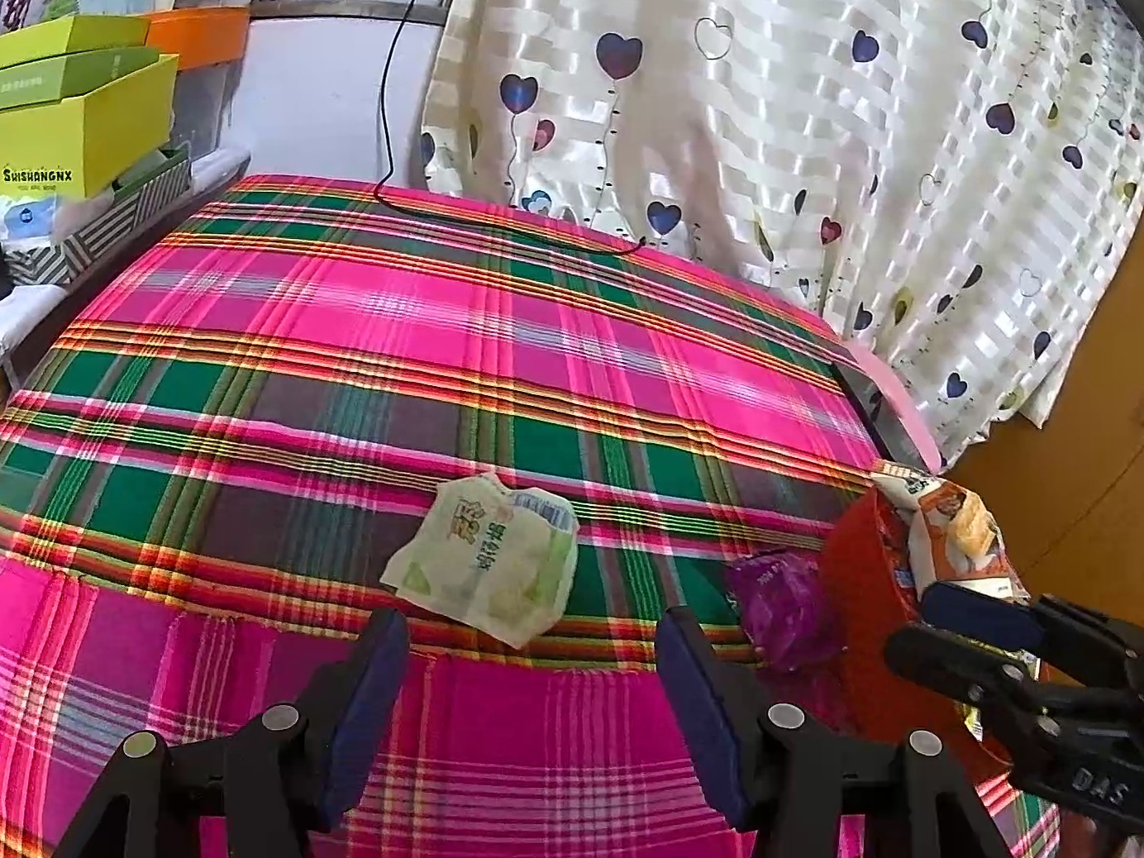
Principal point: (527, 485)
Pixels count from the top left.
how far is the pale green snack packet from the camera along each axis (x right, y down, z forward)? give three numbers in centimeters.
(-1.5, 2.8, 18.2)
